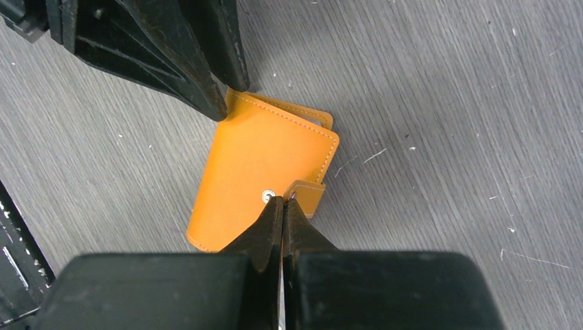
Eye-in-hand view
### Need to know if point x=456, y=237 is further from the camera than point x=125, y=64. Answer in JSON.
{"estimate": true}

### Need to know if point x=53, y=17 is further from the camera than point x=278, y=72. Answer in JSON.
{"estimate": false}

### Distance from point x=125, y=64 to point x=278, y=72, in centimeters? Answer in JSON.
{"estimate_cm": 9.0}

